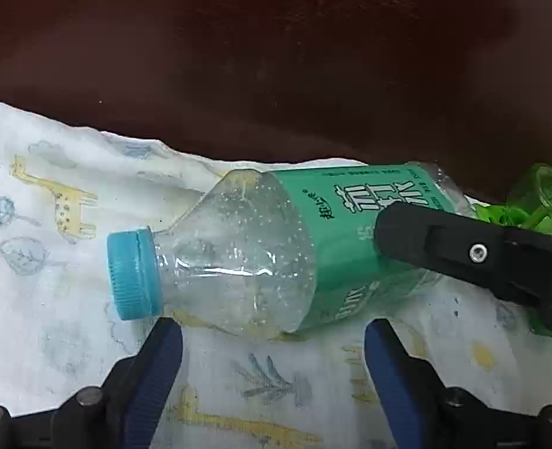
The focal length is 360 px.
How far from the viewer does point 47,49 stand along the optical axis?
0.131 meters

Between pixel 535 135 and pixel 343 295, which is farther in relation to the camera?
pixel 535 135

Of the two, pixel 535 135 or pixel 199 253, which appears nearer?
pixel 199 253

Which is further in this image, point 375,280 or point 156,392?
point 375,280

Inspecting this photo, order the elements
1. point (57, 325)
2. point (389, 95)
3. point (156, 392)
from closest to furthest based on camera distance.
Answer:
point (156, 392), point (57, 325), point (389, 95)

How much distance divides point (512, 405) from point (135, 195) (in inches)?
8.76

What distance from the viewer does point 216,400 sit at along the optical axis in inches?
4.66

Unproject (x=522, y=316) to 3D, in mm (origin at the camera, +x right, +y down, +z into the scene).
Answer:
(157, 58, 186)

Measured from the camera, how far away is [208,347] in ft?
0.431

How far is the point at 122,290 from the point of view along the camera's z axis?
0.110 metres

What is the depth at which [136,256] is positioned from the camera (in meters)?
0.113

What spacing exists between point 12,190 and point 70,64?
7.0 centimetres

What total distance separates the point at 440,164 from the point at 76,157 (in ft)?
0.614

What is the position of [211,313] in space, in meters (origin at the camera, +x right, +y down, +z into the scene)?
(-0.023, 0.031, 0.124)

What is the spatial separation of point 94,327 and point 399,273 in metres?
0.117

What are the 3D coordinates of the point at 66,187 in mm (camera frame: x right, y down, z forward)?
(-107, -19, 161)

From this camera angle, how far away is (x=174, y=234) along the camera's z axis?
0.126m

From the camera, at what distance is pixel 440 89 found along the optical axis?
15.2cm

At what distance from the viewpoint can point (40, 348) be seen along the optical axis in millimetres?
109

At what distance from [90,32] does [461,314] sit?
231 millimetres

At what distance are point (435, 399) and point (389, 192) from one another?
0.262ft

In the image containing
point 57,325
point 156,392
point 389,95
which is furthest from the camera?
point 389,95

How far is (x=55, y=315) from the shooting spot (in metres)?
0.120
